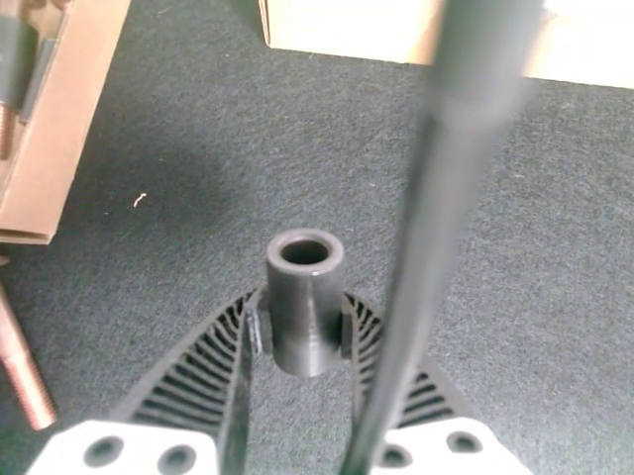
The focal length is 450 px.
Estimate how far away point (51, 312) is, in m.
0.19
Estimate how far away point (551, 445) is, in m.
0.20
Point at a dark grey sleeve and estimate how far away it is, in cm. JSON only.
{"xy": [304, 287], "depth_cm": 10.7}
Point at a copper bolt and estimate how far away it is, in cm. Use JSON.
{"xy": [23, 370], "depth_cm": 17.6}
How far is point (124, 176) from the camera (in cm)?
19.8
